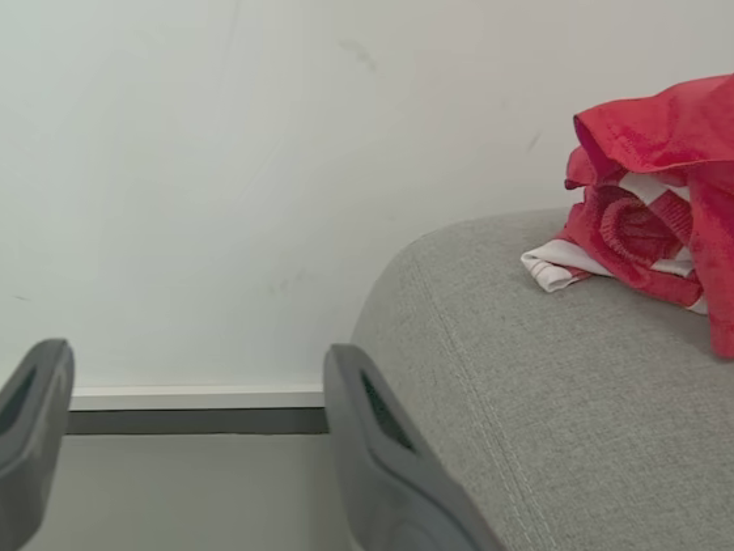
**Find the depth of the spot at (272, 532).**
About 25 in.

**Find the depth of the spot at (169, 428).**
About 29 in.

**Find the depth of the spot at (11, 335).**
About 26 in.

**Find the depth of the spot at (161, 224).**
About 24 in.

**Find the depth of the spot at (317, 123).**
About 24 in.

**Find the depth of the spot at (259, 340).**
About 28 in.

